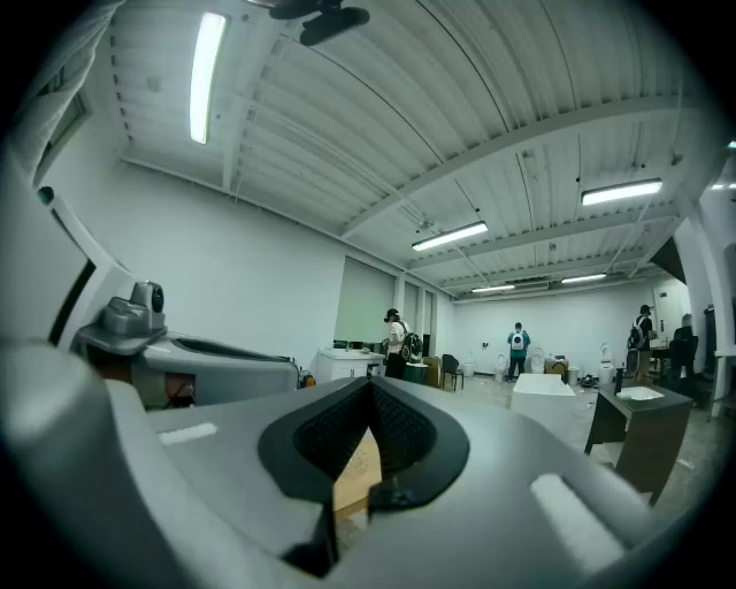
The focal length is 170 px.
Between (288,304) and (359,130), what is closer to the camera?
(359,130)

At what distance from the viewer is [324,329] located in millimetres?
2654

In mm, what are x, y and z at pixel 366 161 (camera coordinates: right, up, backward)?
(-59, 1336, -1572)

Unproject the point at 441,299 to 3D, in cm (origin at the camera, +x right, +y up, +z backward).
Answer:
(204.6, -30.2, -491.9)

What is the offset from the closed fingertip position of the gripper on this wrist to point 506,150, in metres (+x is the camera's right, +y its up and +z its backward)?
(1.105, 1.191, -0.858)

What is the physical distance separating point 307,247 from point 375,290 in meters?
1.641

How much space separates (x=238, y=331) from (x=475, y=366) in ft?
18.959

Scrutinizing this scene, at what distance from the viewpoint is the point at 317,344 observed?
254.5cm

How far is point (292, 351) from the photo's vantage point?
89.80 inches

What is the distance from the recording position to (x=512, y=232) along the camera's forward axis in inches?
88.62

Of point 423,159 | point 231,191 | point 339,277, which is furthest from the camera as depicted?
point 339,277

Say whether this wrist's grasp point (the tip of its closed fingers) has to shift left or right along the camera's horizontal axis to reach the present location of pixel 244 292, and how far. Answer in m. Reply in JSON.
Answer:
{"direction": "left", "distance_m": 1.651}

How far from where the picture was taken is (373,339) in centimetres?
345.2

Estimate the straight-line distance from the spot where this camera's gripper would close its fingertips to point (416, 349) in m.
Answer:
2.287

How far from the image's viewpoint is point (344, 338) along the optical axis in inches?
118.94

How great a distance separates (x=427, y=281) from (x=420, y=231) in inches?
78.48

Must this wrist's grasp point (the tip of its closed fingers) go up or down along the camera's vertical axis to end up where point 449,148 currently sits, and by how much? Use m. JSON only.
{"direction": "up", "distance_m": 1.374}

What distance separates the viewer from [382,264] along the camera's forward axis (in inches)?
144.61

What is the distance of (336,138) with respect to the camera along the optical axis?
4.321ft

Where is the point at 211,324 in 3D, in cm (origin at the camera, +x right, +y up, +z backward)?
(-196.4, -43.4, -164.8)

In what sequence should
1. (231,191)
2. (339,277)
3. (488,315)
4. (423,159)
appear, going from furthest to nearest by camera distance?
1. (488,315)
2. (339,277)
3. (231,191)
4. (423,159)

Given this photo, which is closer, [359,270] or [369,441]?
[369,441]

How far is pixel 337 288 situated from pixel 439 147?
2.390m

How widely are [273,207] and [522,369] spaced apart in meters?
6.201

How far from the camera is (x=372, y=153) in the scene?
147.0 cm

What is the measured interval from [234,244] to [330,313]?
1740 mm

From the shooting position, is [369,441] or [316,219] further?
[316,219]
